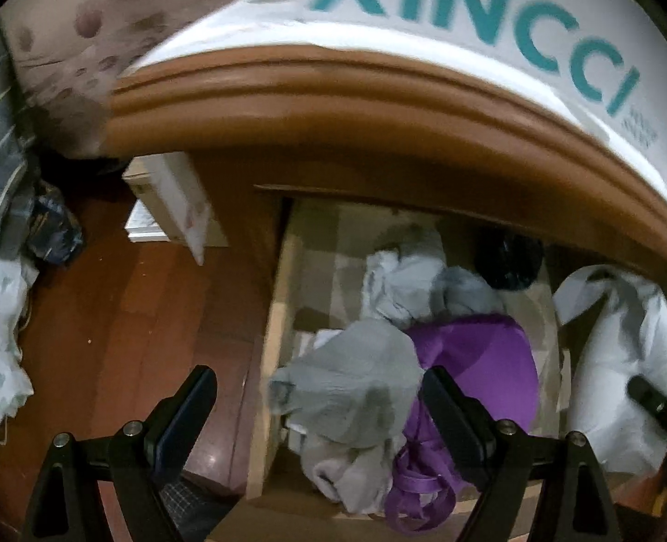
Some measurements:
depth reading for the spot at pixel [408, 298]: 23.5 cm
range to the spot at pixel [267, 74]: 6.8 cm
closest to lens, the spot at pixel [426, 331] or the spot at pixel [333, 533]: the spot at pixel [333, 533]
